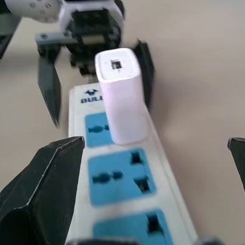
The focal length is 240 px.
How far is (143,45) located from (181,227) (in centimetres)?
18.9

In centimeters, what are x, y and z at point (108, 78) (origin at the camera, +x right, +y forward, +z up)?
(-0.8, 13.9, 2.5)

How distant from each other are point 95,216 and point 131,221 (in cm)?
1.9

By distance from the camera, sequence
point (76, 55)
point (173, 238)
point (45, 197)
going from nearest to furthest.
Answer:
point (45, 197) → point (173, 238) → point (76, 55)

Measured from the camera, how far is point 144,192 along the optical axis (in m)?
0.136

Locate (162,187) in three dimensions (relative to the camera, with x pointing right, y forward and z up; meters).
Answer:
(0.023, 0.137, -0.037)

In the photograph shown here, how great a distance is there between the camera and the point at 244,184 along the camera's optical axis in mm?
89

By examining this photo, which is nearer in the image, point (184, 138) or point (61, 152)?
point (61, 152)

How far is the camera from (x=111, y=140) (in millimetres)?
167

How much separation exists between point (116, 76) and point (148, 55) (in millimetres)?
120

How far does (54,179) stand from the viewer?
71mm

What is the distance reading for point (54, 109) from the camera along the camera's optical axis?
20.5cm

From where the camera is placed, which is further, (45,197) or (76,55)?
(76,55)

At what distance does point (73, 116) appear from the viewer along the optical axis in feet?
0.622

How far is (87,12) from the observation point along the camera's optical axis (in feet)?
0.723

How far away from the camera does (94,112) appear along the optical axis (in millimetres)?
189
